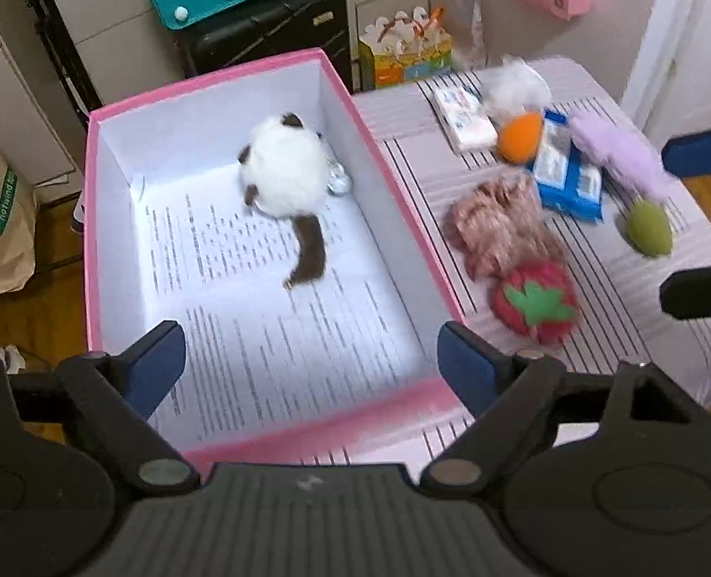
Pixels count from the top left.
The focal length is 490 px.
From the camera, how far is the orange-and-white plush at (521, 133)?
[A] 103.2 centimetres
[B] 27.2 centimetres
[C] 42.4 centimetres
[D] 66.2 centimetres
C
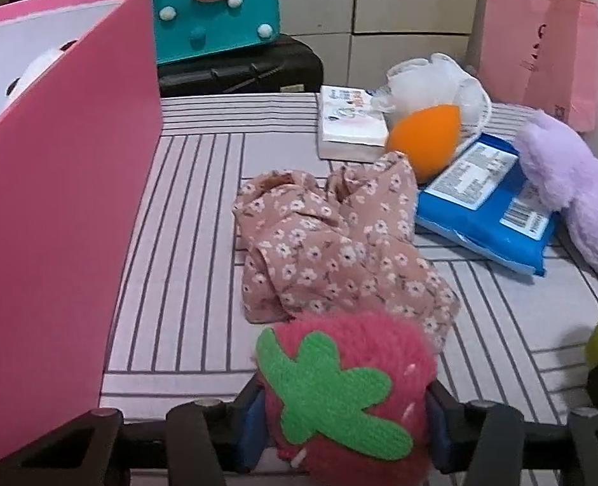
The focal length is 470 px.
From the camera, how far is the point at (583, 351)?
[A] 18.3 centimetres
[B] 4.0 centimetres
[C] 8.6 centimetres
A
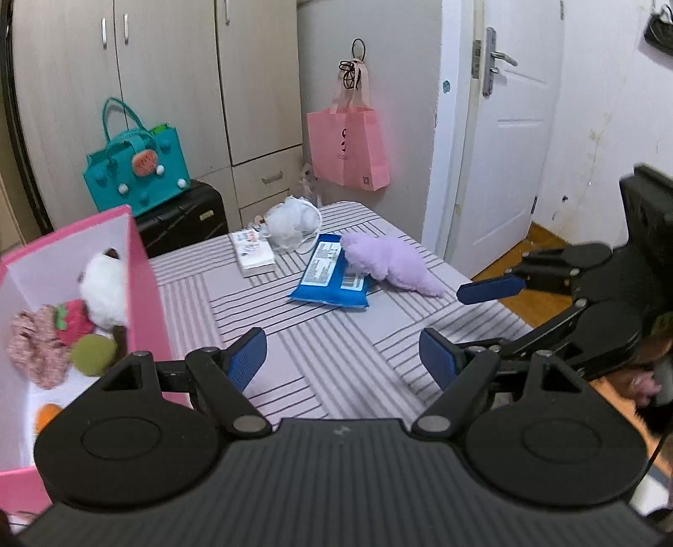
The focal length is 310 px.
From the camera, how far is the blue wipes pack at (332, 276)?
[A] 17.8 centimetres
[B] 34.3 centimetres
B
